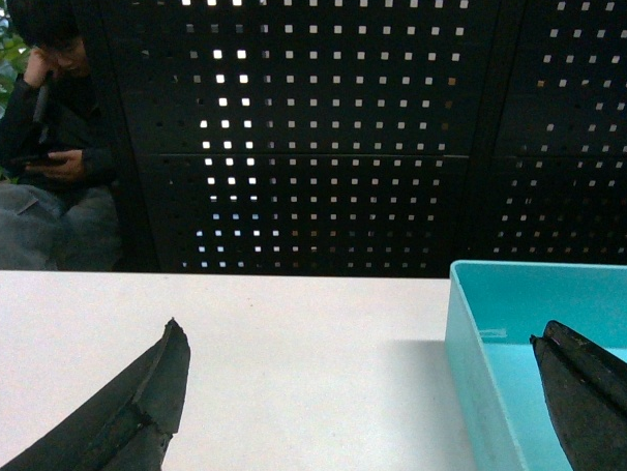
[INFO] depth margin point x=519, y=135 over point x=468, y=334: 15 inches.
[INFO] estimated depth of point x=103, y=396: 3 inches.
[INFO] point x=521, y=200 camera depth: 31 inches.
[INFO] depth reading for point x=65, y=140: 45 inches.
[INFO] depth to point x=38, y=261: 37 inches.
